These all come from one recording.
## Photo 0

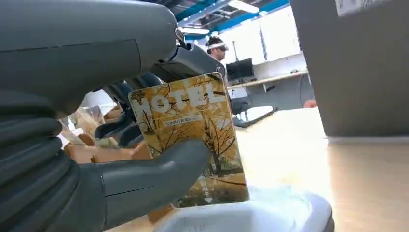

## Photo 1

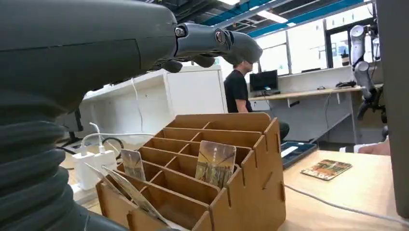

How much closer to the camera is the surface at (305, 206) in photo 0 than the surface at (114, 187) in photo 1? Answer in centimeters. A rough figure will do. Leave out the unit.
14
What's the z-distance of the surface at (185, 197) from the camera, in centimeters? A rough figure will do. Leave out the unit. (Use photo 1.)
18
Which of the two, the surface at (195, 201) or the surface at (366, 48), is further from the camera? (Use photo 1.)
surface at (366, 48)
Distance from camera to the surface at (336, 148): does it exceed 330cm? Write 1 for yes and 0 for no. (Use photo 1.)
0
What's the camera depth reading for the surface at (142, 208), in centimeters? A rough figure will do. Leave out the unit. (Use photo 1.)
19
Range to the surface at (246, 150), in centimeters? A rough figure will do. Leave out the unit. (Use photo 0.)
30
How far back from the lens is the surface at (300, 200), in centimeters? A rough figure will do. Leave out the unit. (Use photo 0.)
11
